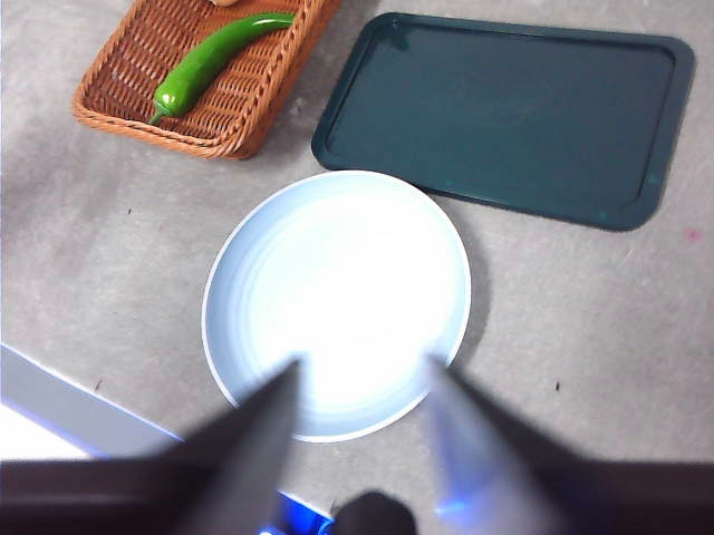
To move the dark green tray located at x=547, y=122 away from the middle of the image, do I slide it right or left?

Right

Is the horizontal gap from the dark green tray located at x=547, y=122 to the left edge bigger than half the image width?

Yes

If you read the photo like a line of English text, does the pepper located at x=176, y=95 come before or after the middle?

Before

